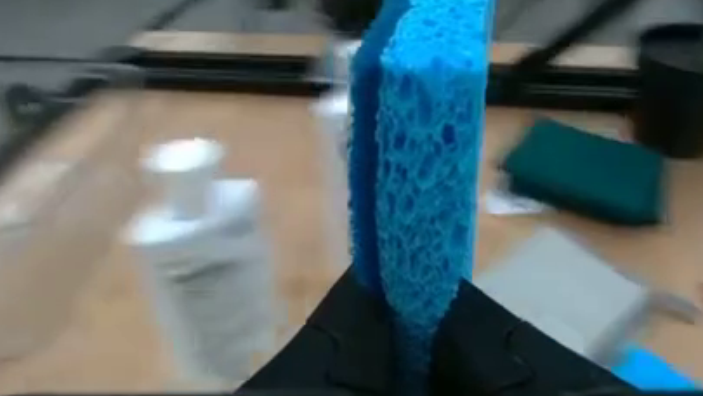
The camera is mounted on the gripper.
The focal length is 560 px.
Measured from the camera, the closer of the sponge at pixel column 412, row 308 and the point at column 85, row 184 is the sponge at pixel column 412, row 308.
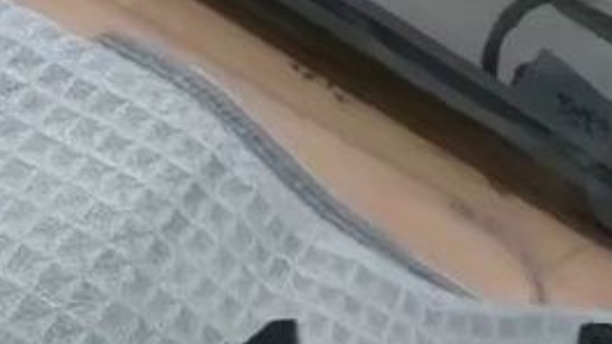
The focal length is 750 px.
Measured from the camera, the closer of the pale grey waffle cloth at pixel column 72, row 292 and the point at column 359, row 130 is the pale grey waffle cloth at pixel column 72, row 292.
